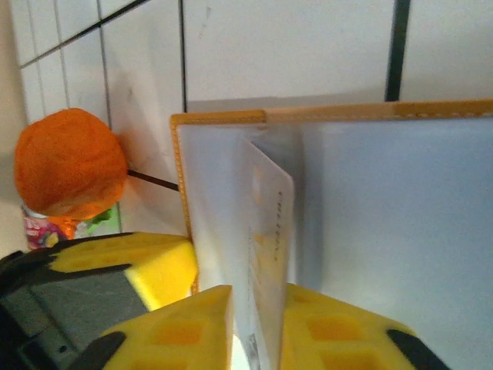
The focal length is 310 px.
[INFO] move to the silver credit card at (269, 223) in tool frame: right: 0.4 cm, up: 2.6 cm, forward: 0.3 cm
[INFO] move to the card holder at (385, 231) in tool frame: right: 3.5 cm, up: 2.7 cm, back: 0.2 cm
